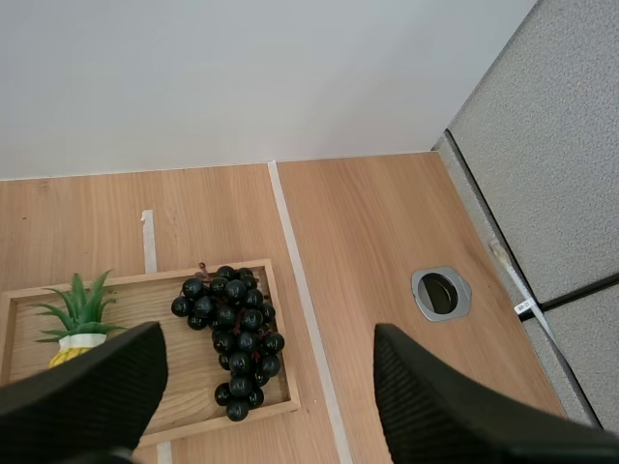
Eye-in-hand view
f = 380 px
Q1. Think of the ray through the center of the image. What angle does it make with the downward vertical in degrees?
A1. about 31°

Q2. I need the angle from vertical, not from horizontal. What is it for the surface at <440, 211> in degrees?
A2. about 90°

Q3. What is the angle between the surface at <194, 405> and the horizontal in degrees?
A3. about 1°

